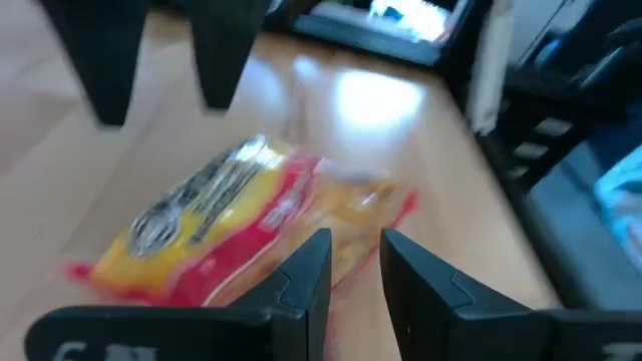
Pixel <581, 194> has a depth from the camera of 2.011m.
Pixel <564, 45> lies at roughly 2.281m from the camera.
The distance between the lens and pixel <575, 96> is 0.442m.
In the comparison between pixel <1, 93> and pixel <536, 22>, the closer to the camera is pixel <1, 93>.
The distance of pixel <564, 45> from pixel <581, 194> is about 1.085m.
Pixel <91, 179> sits 0.184m from the camera.
